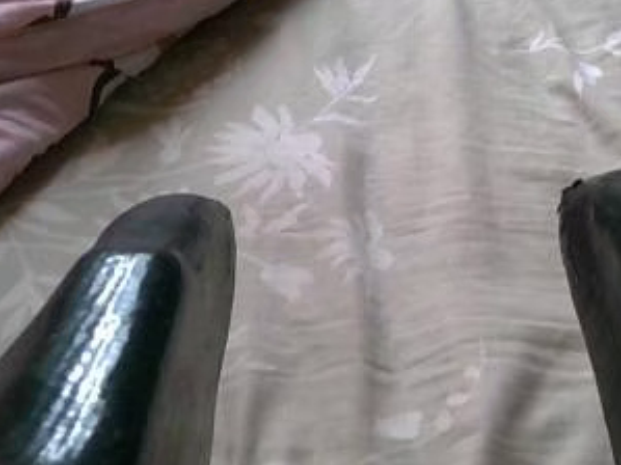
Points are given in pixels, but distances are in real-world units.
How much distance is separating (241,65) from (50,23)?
142 mm

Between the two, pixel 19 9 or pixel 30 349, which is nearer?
pixel 30 349

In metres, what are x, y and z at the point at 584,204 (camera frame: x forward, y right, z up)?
(0.095, 0.032, 0.003)

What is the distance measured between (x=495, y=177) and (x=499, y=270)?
0.084 meters

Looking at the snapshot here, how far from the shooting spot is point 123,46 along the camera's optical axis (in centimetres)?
60.1

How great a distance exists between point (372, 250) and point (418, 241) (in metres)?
0.029

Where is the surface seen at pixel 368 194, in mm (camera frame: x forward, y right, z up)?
(542, 37, 24)

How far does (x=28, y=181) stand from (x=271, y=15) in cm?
24.8

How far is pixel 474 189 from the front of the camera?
1.777 feet

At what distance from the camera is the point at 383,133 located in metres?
0.583

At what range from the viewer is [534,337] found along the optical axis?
1.488 ft

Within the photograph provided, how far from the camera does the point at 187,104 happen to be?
61.5 cm

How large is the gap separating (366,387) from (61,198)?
242 millimetres

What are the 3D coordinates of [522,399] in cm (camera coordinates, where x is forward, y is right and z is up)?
(42.5, 10.9, -8.7)

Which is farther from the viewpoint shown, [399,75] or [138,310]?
[399,75]

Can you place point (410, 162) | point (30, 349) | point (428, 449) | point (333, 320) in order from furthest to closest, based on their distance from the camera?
point (410, 162) → point (333, 320) → point (428, 449) → point (30, 349)

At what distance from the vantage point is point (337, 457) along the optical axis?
1.334 ft

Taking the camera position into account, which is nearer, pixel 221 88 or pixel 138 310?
pixel 138 310

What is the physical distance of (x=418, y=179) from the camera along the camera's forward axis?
1.803 ft

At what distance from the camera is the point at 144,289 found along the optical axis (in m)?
0.070

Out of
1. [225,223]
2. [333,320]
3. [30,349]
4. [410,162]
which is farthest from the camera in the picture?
[410,162]

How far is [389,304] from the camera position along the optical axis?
476 mm
